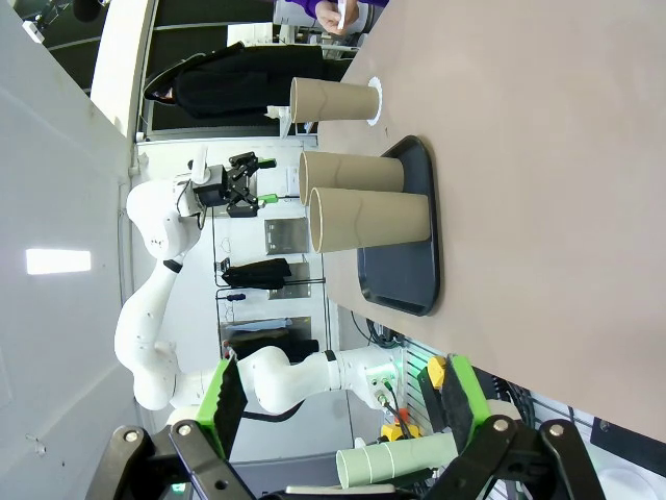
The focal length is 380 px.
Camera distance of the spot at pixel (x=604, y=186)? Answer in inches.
9.0 in
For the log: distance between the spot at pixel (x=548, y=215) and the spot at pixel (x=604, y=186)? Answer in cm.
6.8 cm
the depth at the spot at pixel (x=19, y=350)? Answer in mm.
1599 mm
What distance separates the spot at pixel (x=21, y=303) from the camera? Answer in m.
1.691 m
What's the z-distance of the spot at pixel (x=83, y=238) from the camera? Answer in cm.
270.9 cm
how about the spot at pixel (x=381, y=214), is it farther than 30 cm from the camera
yep
